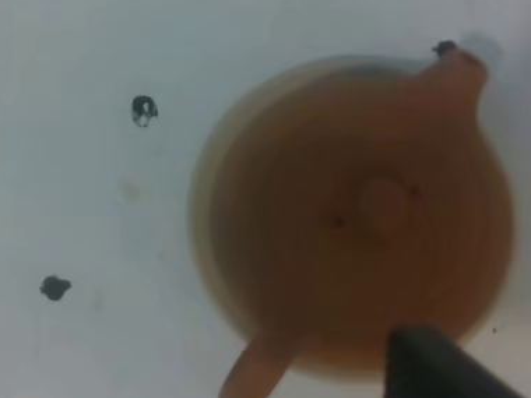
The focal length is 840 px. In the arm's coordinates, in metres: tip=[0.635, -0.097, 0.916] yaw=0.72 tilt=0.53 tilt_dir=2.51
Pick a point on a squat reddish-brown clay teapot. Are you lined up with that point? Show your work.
Squat reddish-brown clay teapot: pixel (361, 219)
Going straight down, the gripper lands at: (226, 305)
Offset right in the picture ≈ 0.039 m
Offset up in the picture ≈ 0.026 m
Picture right, in the arm's axes = (cos(yaw), sin(yaw)) = (cos(0.72), sin(0.72)) = (0.752, 0.659)
Picture up, in the arm's axes = (-sin(yaw), cos(yaw)) = (-0.659, 0.752)
Move = offset right × picture right + offset up × picture up = 0.039 × (0.752, 0.659) + 0.026 × (-0.659, 0.752) = (0.012, 0.045) m
New position = tip + move = (0.635, -0.097) + (0.012, 0.045) = (0.647, -0.052) m
Length of the move = √(0.012² + 0.045²) = 0.047 m
Lined up (within 0.02 m)? 0.047 ≥ 0.02, so no
